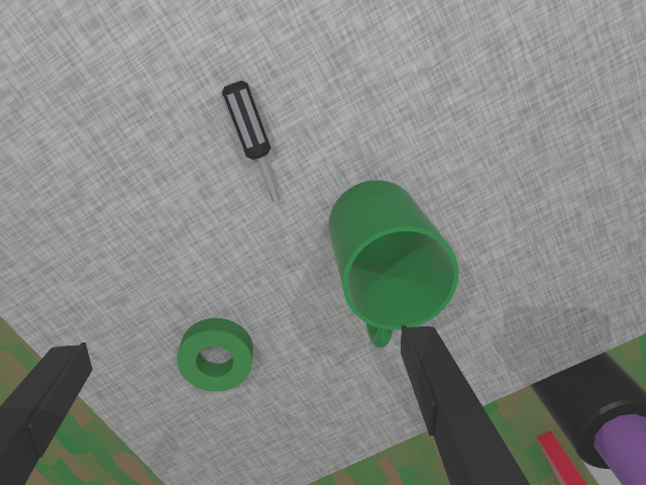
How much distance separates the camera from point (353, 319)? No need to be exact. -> I'd estimate 17 in.
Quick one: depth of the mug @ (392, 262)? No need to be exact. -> Depth: 16 in.
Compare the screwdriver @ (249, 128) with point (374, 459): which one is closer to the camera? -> the screwdriver @ (249, 128)
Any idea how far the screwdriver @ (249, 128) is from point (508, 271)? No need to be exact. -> Just about 10 in.
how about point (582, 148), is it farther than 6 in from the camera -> Yes.
